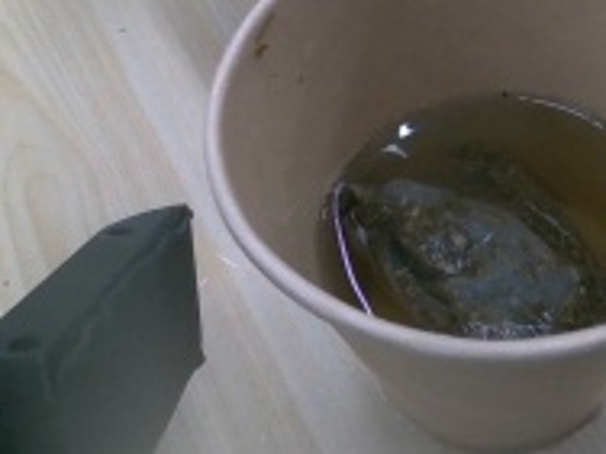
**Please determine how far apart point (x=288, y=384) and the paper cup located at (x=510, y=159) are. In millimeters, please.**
77 mm

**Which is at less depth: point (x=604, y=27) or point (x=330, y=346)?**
Point (x=604, y=27)

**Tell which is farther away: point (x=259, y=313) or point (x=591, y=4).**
Point (x=259, y=313)

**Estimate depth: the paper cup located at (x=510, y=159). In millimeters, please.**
109 mm

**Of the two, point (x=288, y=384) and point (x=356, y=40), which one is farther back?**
Point (x=288, y=384)

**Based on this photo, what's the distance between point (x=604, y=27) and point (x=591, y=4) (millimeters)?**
4 mm

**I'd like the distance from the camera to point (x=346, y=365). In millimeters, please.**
158 mm

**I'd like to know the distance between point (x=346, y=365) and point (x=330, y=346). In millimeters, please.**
6 mm

